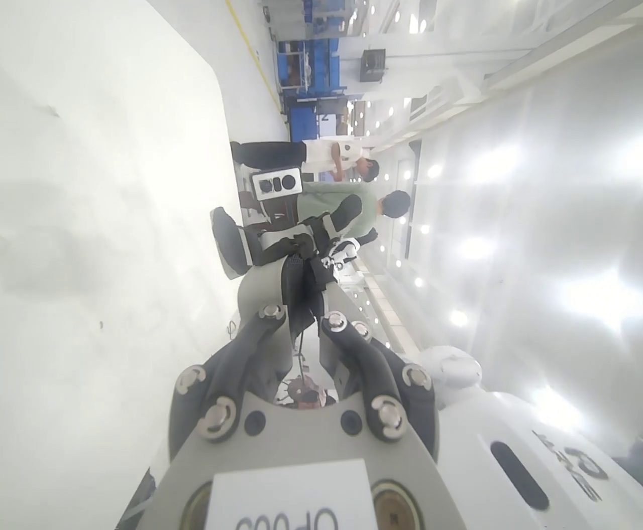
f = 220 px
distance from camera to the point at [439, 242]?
~488.5 cm

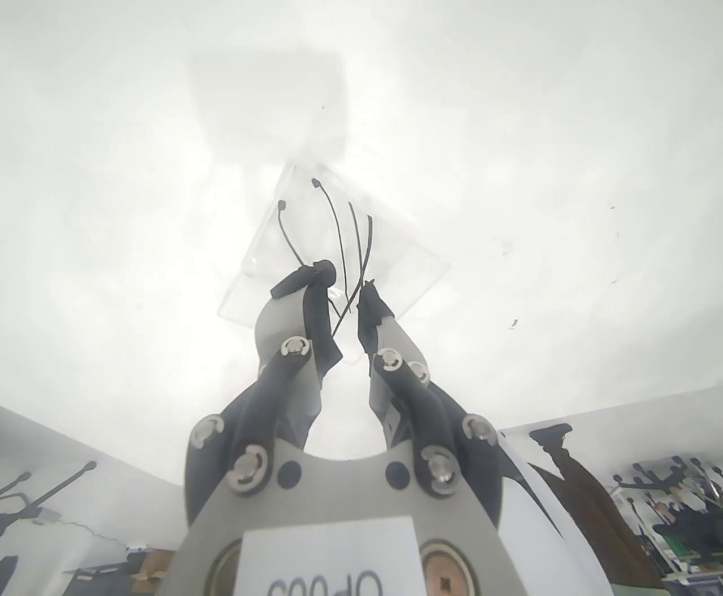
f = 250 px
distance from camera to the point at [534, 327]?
~22.6 cm

